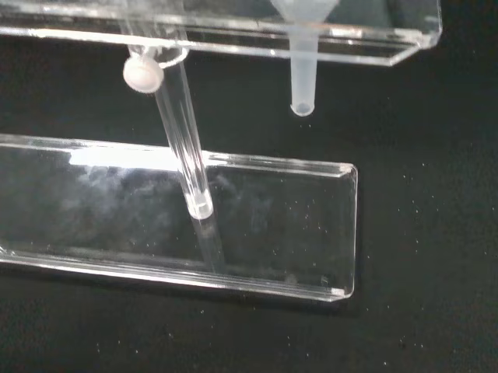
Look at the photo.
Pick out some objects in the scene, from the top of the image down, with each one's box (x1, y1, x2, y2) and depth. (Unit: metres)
1. white plastic funnel: [271, 0, 340, 117]; 0.142 m
2. clear acrylic rack: [0, 0, 442, 302]; 0.311 m
3. clear test tube: [155, 62, 213, 220]; 0.215 m

